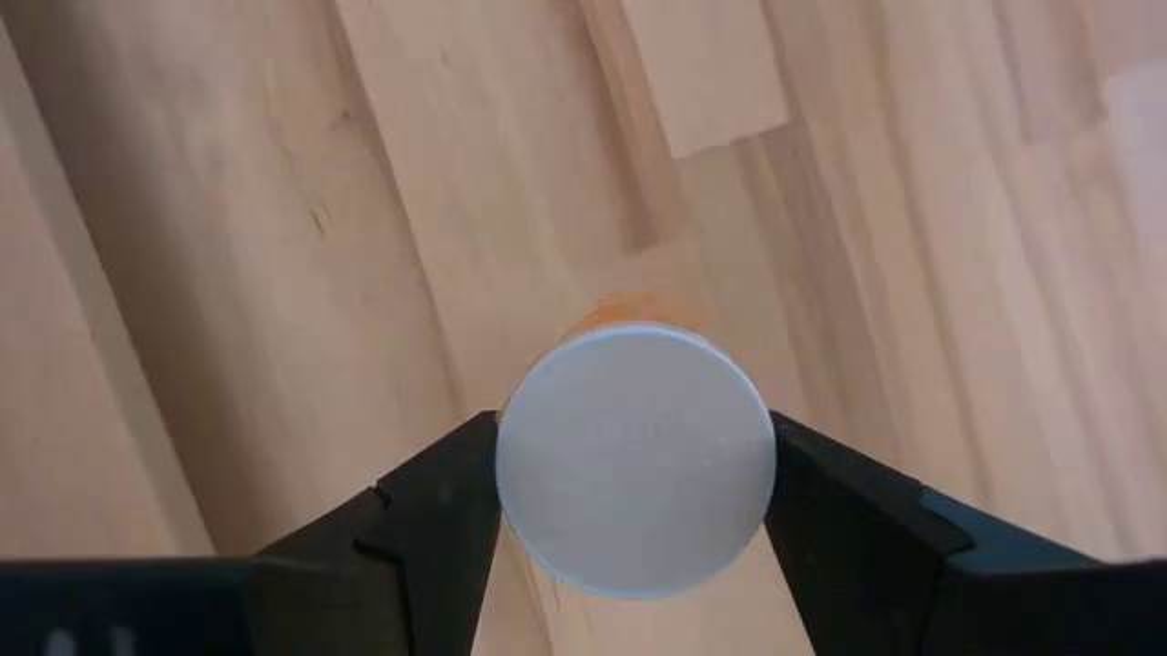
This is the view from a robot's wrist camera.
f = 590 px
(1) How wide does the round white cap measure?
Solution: Approximately 42 mm.
